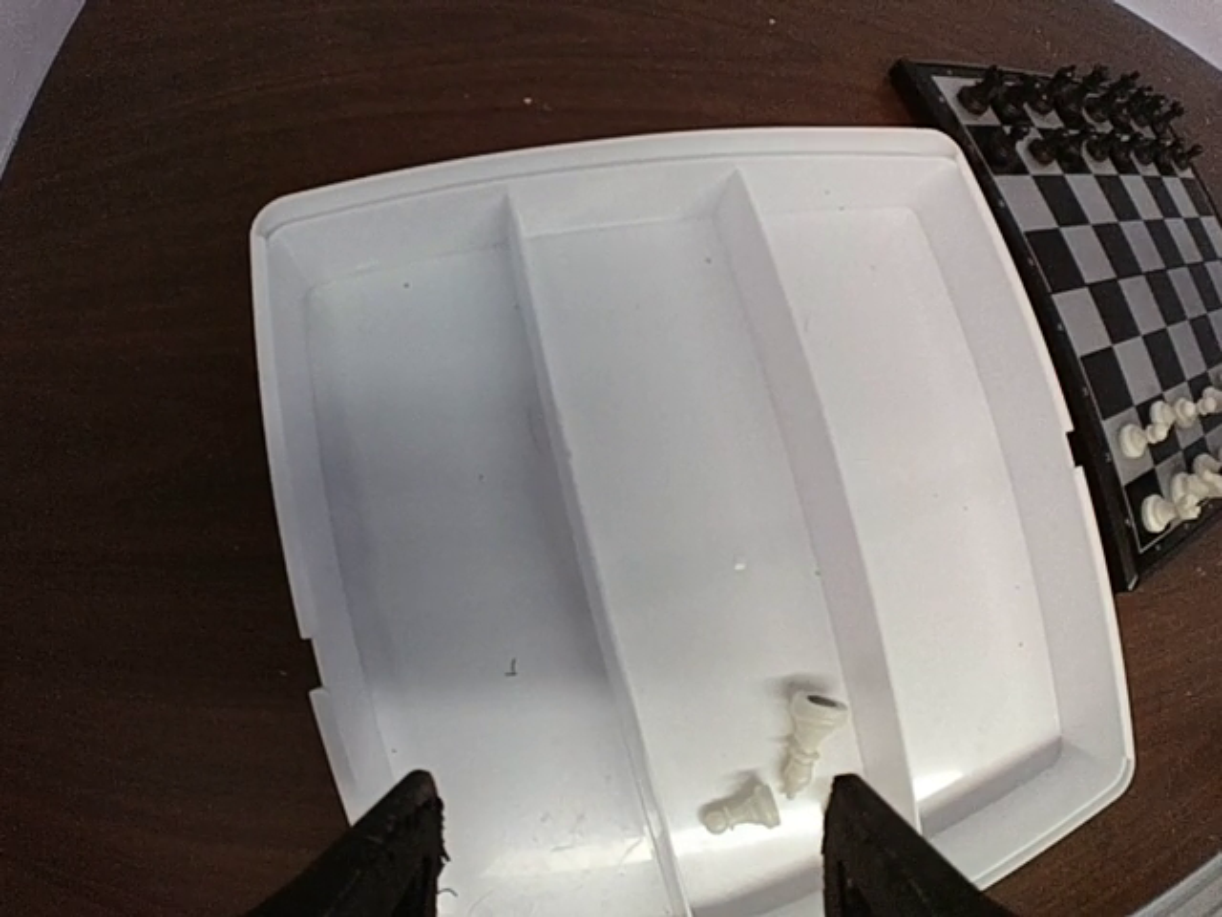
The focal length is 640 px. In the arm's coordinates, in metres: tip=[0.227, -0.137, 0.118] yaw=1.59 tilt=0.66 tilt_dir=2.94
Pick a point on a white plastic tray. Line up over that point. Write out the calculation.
White plastic tray: pixel (663, 430)
Spot straight below the gripper: (579, 715)
Error right in the picture ≈ 0.026 m
Error up in the picture ≈ 0.095 m
Picture right, in the arm's axes = (cos(yaw), sin(yaw)) = (cos(1.59), sin(1.59)) = (-0.019, 1.000)
Picture up, in the arm's axes = (-sin(yaw), cos(yaw)) = (-1.000, -0.019)
Move = error right × picture right + error up × picture up = 0.026 × (-0.019, 1.000) + 0.095 × (-1.000, -0.019) = (-0.095, 0.024) m
New position = tip + move = (0.227, -0.137) + (-0.095, 0.024) = (0.132, -0.113) m
Length of the move = √((-0.095)² + 0.024²) = 0.098 m
Lined up already (within 0.02 m)? 0.098 ≥ 0.02, so no
